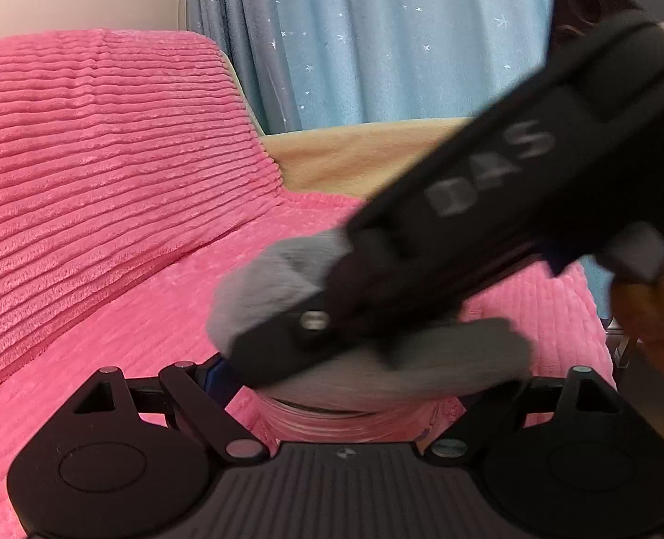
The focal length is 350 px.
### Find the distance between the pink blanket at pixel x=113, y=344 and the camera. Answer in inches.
13.4 inches from the camera.

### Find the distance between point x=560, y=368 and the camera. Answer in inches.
8.3 inches from the camera.

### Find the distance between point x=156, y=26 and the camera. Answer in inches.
29.4 inches from the camera.

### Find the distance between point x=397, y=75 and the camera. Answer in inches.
29.0 inches from the camera.

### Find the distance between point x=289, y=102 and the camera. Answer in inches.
32.9 inches from the camera.

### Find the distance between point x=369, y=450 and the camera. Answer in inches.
2.4 inches from the camera.

